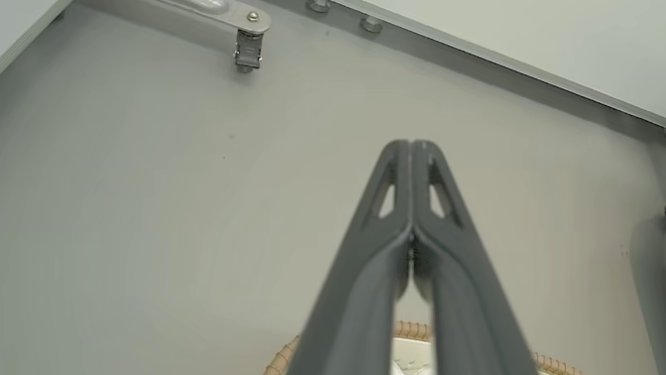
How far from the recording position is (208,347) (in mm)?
505

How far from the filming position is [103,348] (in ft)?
1.58

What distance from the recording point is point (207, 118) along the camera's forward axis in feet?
2.19

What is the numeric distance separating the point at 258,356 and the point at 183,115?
0.33 metres

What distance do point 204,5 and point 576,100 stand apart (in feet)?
2.37

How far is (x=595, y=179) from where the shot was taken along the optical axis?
0.80 meters

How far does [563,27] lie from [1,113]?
0.78 meters

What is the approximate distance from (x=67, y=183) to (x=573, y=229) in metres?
0.69

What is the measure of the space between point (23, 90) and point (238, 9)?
0.937ft

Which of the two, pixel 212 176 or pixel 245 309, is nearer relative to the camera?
pixel 245 309

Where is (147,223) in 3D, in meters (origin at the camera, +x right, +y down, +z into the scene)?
(-0.203, 0.040, 0.564)

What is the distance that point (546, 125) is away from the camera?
85.4cm

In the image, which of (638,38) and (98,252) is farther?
(638,38)

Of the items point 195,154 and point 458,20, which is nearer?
point 195,154

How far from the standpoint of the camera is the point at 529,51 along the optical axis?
0.78 m

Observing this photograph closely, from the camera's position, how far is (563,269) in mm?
668

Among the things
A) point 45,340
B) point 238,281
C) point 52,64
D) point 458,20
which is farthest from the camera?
point 458,20

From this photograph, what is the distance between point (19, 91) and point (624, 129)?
40.10 inches

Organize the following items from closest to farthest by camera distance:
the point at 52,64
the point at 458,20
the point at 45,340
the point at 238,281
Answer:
the point at 45,340 → the point at 238,281 → the point at 52,64 → the point at 458,20

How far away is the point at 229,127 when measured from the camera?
670 mm

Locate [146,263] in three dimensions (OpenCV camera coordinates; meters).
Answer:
(-0.194, 0.079, 0.538)

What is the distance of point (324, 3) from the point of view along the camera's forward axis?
0.86 metres

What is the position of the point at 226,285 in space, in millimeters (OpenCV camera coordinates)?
(-113, 105, 545)
